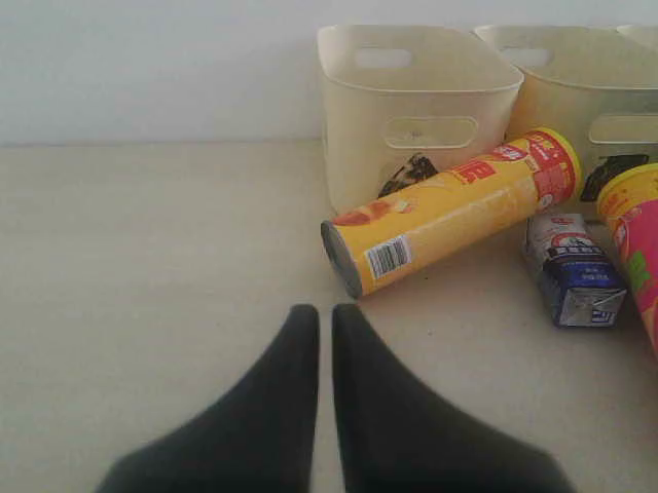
In this image, the depth of the surface at (241, 243) is roughly 18.7 in.
In the comparison between the surface at (307, 401) and the surface at (286, 107), the closer to the camera is the surface at (307, 401).
A string stretched from the surface at (438, 298) to the surface at (147, 323) would measure 9.1 in.
The scene depth at the surface at (114, 293) is 16.3 in.
From where the picture was taken, the surface at (482, 171) is about 15.7 in away.
